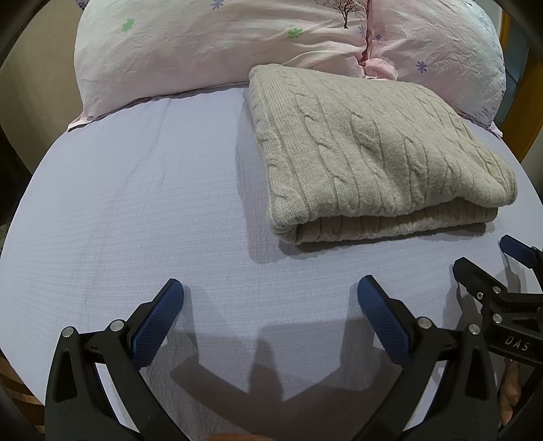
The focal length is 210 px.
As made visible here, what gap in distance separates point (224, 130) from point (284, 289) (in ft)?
0.55

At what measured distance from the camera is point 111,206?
152 mm

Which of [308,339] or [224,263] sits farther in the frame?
[224,263]

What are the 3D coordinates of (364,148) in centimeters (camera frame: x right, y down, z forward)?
(5.6, -4.5, 11.2)

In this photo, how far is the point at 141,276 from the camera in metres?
0.12

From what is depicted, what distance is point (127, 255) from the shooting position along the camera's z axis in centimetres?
12.8

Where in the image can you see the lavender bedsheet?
(136,210)

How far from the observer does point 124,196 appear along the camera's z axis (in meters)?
0.16

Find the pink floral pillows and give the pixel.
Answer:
(217,44)

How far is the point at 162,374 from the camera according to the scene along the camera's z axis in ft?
0.29

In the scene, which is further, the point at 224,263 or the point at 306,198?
the point at 224,263

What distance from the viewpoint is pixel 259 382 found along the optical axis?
0.09 meters

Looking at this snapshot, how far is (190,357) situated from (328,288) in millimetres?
92

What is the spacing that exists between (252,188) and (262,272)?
6.8 centimetres

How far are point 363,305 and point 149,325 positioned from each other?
4.31 inches

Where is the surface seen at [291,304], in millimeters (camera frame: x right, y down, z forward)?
(12, 47, 115)

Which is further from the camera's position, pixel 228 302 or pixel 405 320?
pixel 228 302

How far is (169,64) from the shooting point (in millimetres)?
204

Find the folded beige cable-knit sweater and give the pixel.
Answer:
(366, 149)

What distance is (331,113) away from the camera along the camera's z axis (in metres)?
0.12
